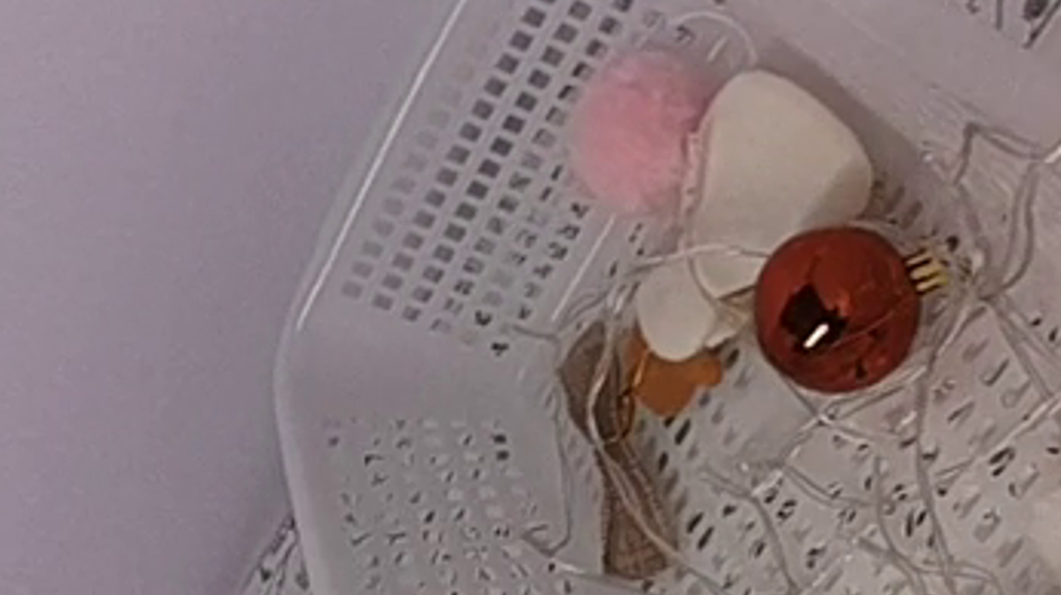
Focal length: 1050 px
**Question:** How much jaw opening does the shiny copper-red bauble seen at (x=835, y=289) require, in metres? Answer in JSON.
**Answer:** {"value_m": 0.045}

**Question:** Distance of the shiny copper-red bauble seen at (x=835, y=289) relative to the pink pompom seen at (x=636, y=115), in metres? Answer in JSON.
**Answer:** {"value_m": 0.122}

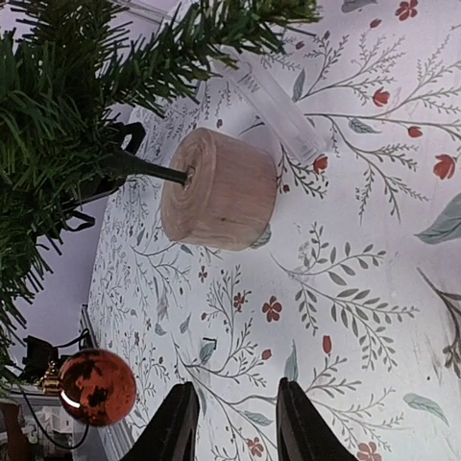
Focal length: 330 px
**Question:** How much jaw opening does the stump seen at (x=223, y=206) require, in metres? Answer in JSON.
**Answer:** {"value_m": 0.060}

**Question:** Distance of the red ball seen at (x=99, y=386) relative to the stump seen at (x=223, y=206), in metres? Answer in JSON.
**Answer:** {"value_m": 0.126}

